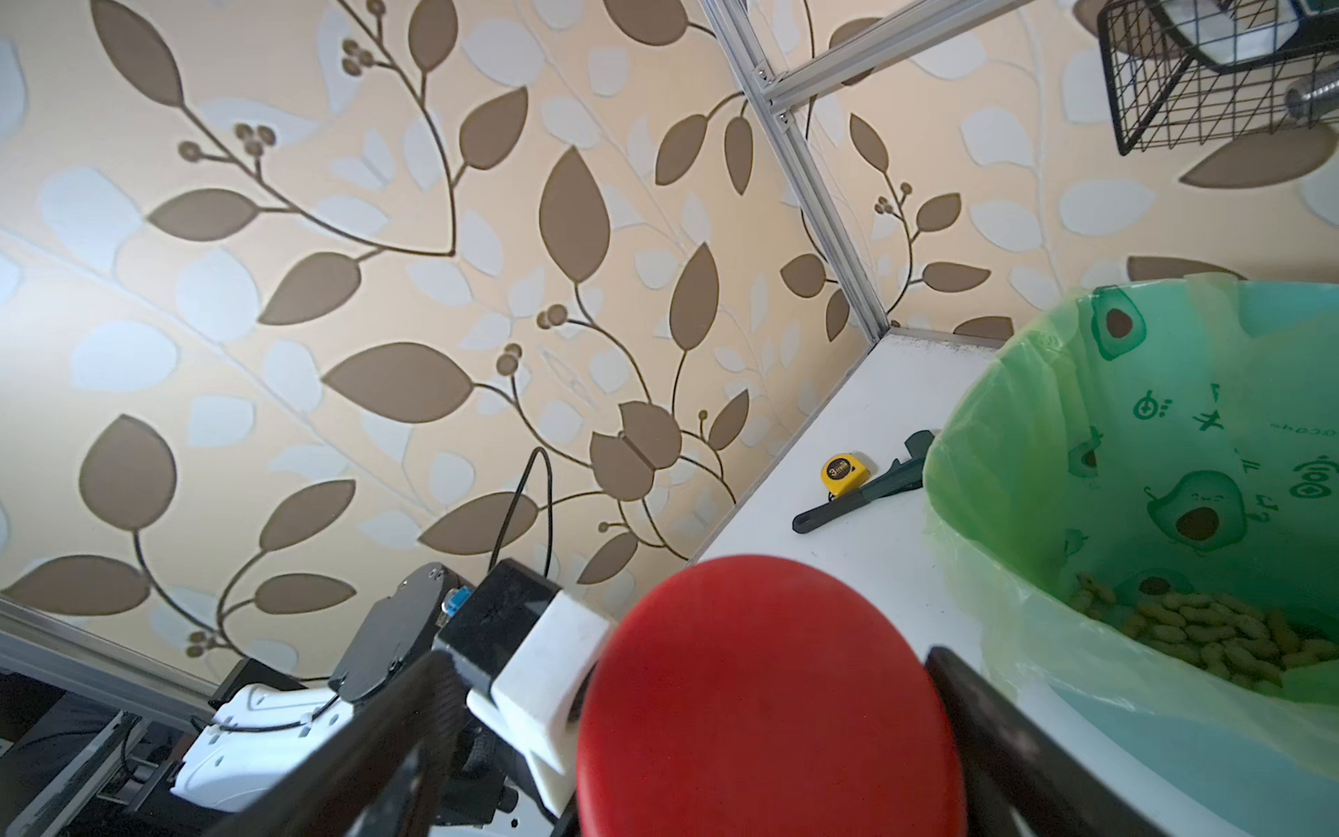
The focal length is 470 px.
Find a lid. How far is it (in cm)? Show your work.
Position in the image: (766, 695)
Endpoints: (586, 696), (937, 696)
Apparent size = 937 - 586 = 351 px
True size ≈ 6.1 cm
Distance = focal length * true size / apparent size = 470 * 6.1 / 351 = 8.2 cm
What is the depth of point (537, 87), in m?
0.585
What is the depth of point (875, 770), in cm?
7.3
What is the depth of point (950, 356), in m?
0.716
